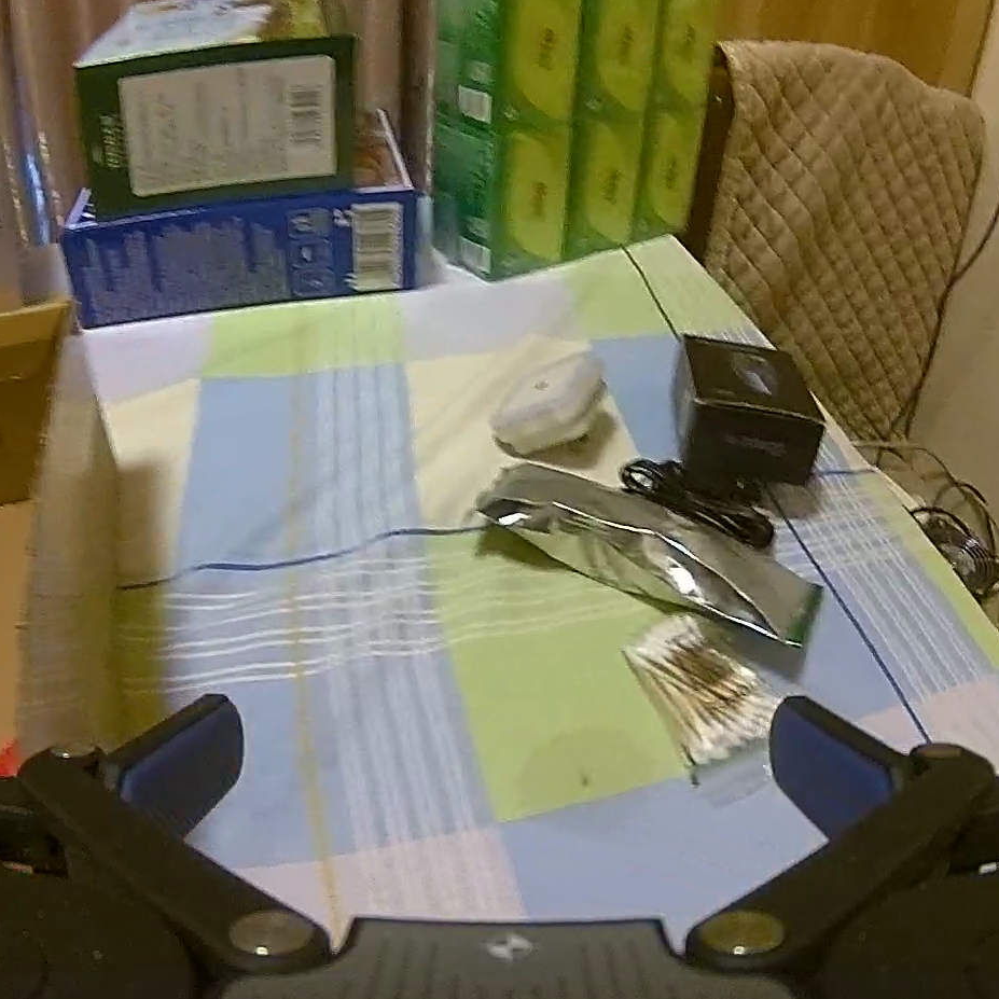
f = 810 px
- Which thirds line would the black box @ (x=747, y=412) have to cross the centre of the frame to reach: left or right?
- Left
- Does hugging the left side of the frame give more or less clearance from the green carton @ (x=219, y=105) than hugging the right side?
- Less
